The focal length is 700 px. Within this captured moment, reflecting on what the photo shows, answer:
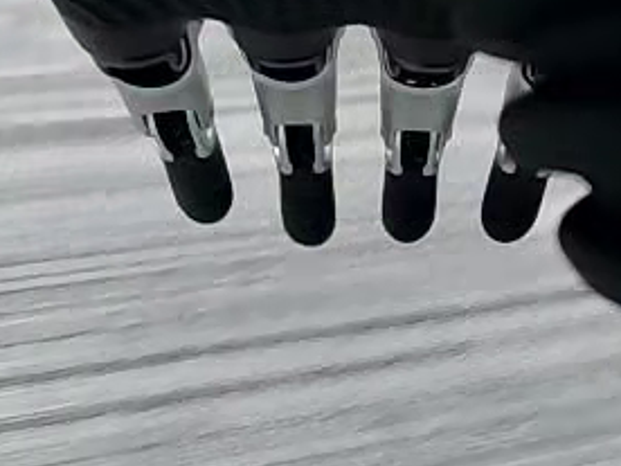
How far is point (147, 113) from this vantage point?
155 millimetres

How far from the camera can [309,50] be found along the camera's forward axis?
0.146m

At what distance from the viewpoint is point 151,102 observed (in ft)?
0.495

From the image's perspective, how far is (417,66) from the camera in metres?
0.153

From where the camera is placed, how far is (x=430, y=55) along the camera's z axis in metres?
0.147

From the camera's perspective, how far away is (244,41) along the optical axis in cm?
13.5

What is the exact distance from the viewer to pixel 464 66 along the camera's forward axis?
15.8cm

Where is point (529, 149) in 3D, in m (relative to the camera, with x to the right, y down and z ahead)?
(0.022, -0.008, 0.073)

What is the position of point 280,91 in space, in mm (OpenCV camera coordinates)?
(-6, -30, 160)

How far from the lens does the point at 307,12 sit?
0.098m

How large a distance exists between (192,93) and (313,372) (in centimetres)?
22.0

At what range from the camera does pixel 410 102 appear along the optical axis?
0.165m

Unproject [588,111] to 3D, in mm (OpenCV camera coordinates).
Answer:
(24, -10, 63)
